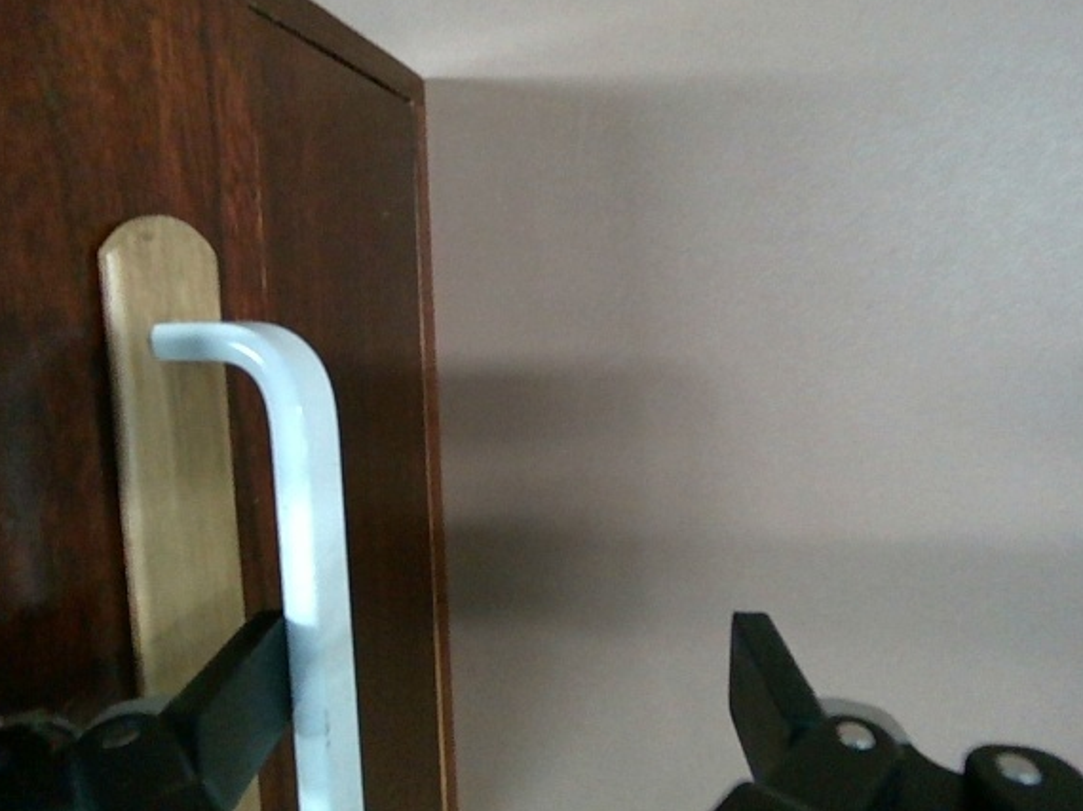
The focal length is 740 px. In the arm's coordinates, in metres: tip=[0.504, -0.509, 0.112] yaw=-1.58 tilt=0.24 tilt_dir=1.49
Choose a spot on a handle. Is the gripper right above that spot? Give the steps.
Handle: pixel (285, 369)
Spot straight below the gripper: (610, 511)
Error right in the image ≈ -0.036 m
Error up in the image ≈ 0.065 m
Image right, in the arm's axes = (cos(yaw), sin(yaw)) = (cos(-1.58), sin(-1.58)) = (-0.009, -1.000)
Image up, in the arm's axes = (-sin(yaw), cos(yaw)) = (1.000, -0.009)
Move = error right * image right + error up * image up = -0.036 * (-0.009, -1.000) + 0.065 * (1.000, -0.009) = (0.065, 0.035) m
Goal = tip + move = (0.504, -0.509) + (0.065, 0.035) = (0.569, -0.474) m
Length of the move = sqrt(0.065^2 + 0.035^2) = 0.074 m
Lined up (within 0.02 m)? 0.074 >= 0.02, so no
